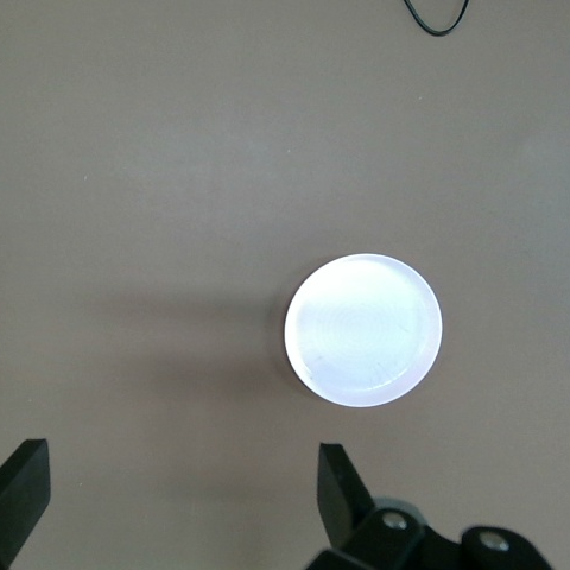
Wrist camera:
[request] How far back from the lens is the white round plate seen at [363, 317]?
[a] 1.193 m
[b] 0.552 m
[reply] [b]
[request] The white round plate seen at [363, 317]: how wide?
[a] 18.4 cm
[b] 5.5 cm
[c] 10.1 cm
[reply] [a]
